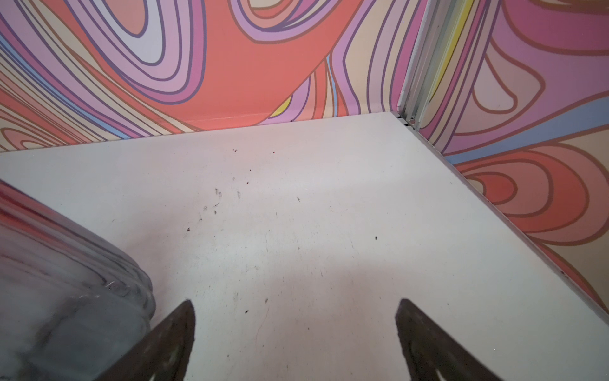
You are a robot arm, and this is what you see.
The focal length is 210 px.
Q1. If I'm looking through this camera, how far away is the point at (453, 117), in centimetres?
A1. 34.5 cm

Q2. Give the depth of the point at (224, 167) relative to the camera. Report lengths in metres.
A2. 0.302 m

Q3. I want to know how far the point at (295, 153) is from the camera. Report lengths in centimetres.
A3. 31.7 cm

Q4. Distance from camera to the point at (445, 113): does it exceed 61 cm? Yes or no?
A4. no

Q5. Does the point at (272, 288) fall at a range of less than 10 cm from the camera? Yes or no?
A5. no

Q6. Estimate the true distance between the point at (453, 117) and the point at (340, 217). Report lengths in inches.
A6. 10.9 in

